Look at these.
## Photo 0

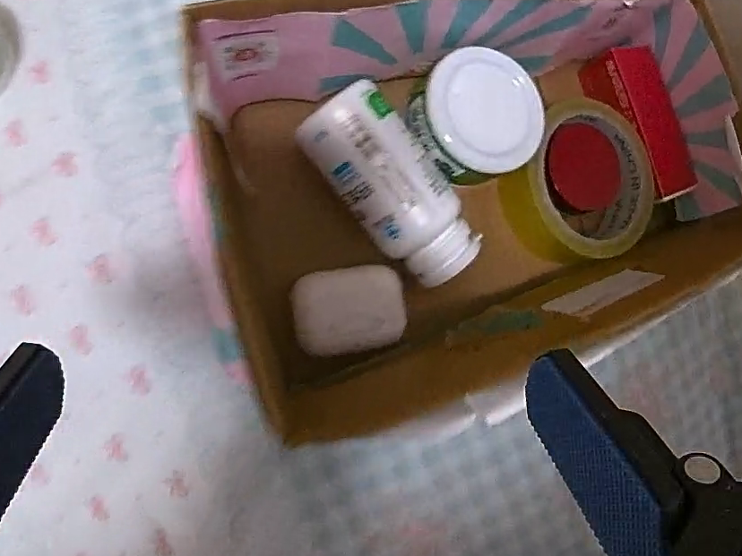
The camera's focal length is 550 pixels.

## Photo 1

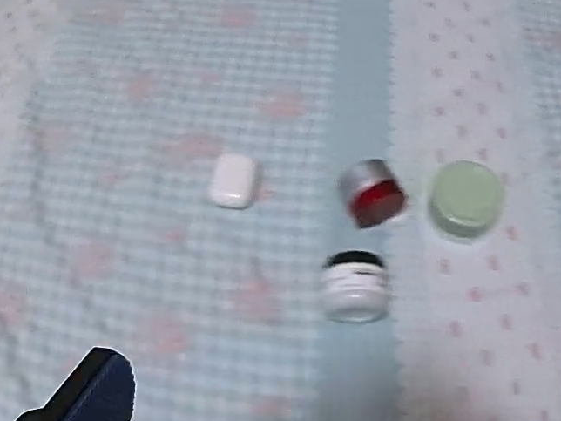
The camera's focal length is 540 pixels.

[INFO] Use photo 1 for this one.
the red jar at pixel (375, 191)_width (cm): 6
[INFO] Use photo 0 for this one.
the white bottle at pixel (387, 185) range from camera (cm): 28
